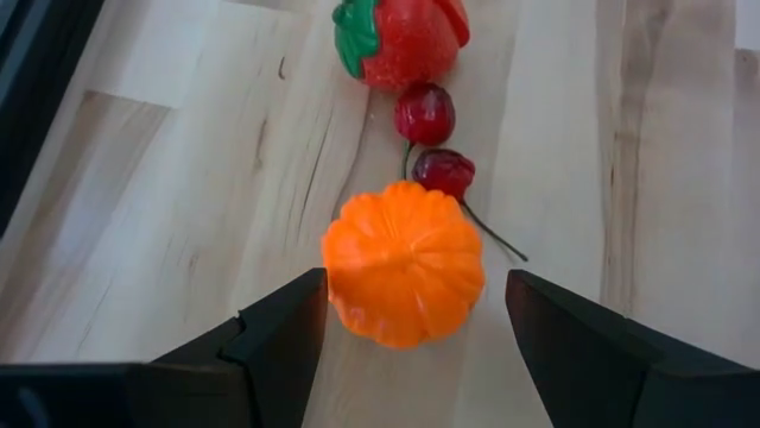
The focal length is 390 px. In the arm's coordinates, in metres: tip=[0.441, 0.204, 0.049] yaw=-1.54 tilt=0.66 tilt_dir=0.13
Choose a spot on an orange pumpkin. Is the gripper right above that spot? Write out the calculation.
Orange pumpkin: at (401, 247)
Where the gripper would land: (418, 284)
Gap right in the image: about -0.005 m
Gap up in the image: about 0.009 m
Image right, in the arm's axes = (cos(yaw), sin(yaw)) = (cos(-1.54), sin(-1.54)) = (0.031, -1.000)
Image up, in the arm's axes = (-sin(yaw), cos(yaw)) = (1.000, 0.031)
Move = gap right * image right + gap up * image up = -0.005 * (0.031, -1.000) + 0.009 * (1.000, 0.031) = (0.009, 0.005) m
Target = tip + move = (0.441, 0.204) + (0.009, 0.005) = (0.450, 0.209) m
Length of the move = sqrt(0.009^2 + 0.005^2) = 0.010 m
Lined up (within 0.02 m)? 0.010 < 0.02, so yes
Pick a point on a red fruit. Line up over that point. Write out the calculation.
Red fruit: at (425, 117)
Where the gripper would land: (418, 284)
Gap right in the image: about 0.005 m
Gap up in the image: about 0.061 m
Image right, in the arm's axes = (cos(yaw), sin(yaw)) = (cos(-1.54), sin(-1.54)) = (0.031, -1.000)
Image up, in the arm's axes = (-sin(yaw), cos(yaw)) = (1.000, 0.031)
Move = gap right * image right + gap up * image up = 0.005 * (0.031, -1.000) + 0.061 * (1.000, 0.031) = (0.061, -0.003) m
Target = tip + move = (0.441, 0.204) + (0.061, -0.003) = (0.502, 0.201) m
Length of the move = sqrt(0.061^2 + (-0.003)^2) = 0.061 m
Lined up to begin with (within 0.02 m)? 0.061 >= 0.02, so no
